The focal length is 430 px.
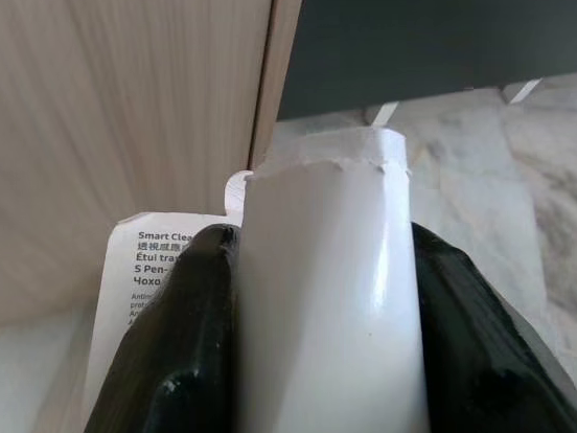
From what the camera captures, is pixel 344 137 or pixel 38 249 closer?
pixel 344 137

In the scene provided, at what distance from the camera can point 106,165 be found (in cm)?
29.3

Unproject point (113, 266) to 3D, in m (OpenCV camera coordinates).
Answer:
(-0.043, 0.012, 0.102)

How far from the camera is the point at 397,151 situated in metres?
0.07

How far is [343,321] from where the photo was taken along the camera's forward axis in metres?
0.06

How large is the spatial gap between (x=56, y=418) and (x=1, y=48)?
22.25 inches

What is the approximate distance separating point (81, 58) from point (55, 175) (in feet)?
0.35

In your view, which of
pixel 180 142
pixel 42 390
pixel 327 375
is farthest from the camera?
pixel 42 390

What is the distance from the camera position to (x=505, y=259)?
0.83m

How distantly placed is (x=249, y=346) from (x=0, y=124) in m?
0.23

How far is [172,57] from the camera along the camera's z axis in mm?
225

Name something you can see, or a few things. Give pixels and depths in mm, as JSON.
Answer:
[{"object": "white card package", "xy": [326, 299], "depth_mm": 59}]

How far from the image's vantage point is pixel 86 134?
256 mm

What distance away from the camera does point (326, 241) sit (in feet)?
0.20

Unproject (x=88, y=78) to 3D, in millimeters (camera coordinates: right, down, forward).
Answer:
(-106, -73, 217)

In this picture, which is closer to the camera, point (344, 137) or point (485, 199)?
point (344, 137)

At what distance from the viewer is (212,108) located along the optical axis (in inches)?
10.94

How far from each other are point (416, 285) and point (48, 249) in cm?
39.4
